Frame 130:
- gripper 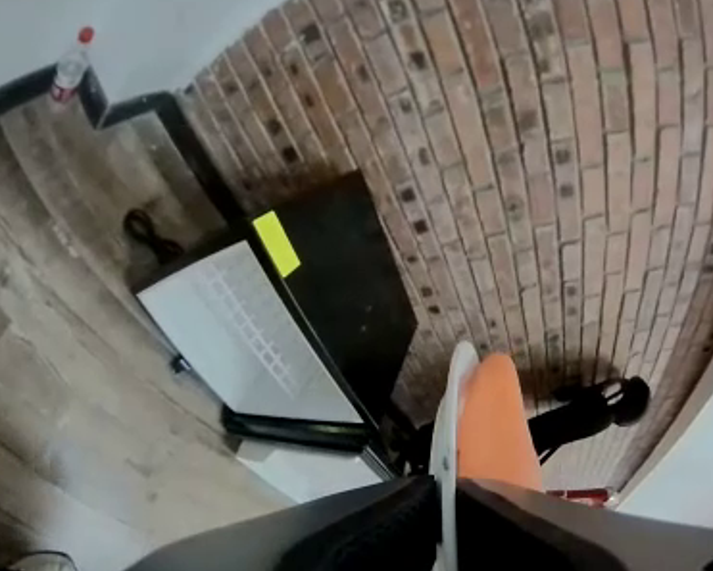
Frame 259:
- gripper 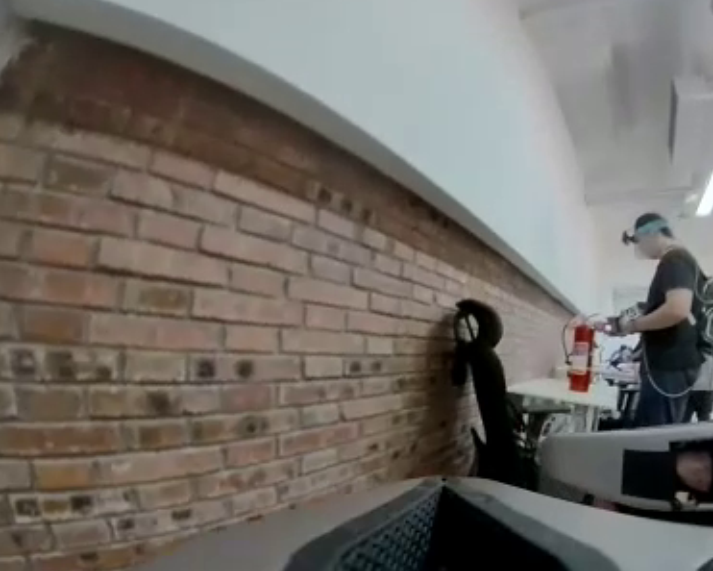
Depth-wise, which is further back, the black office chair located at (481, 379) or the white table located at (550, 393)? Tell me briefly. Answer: The white table.
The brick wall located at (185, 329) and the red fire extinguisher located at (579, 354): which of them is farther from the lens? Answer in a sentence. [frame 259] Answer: It would be the red fire extinguisher.
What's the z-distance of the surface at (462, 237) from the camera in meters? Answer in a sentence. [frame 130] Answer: Its depth is about 0.692 m.
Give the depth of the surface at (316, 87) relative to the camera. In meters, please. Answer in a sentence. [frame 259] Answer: The surface at (316, 87) sits about 0.547 m away.
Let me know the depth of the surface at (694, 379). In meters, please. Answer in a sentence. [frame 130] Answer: The camera is 0.602 m from the surface at (694, 379).
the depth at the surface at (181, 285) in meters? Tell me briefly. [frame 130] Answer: 0.526 m.
